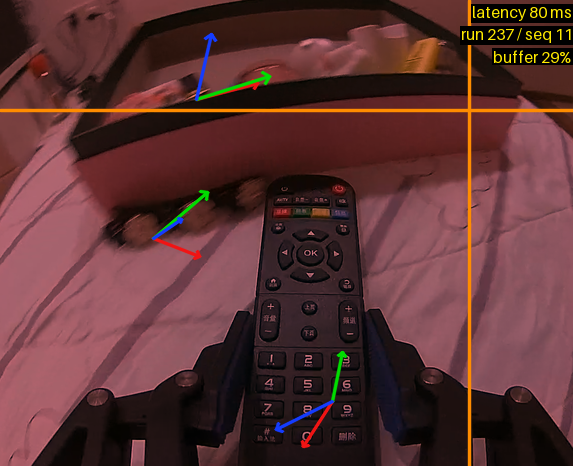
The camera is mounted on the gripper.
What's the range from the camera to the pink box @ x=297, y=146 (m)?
0.164 metres

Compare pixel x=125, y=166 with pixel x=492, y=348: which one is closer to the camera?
pixel x=492, y=348

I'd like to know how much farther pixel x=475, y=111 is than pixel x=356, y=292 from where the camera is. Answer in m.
0.043 metres

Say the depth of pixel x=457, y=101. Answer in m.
0.154 metres

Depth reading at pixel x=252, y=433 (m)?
0.086 metres

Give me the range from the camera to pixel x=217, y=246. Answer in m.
0.148 metres

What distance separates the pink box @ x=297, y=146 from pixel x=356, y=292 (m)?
0.087 metres

